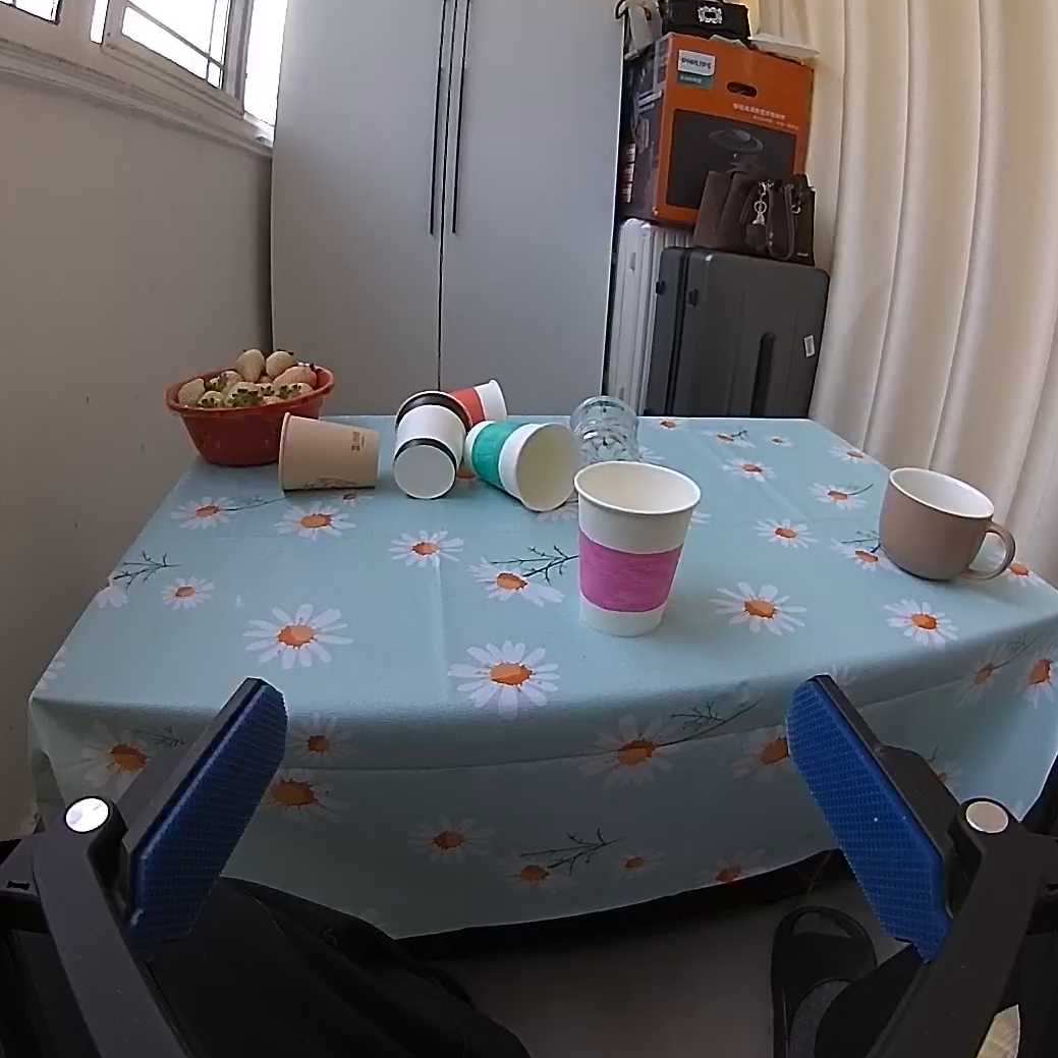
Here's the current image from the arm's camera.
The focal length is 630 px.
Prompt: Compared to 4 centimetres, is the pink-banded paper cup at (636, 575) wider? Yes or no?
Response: Yes

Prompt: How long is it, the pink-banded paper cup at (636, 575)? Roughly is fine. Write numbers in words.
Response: Eleven centimetres

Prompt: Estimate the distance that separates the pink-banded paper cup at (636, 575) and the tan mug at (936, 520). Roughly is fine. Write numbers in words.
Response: Twenty-six centimetres

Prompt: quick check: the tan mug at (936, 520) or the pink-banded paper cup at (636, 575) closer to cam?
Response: The pink-banded paper cup

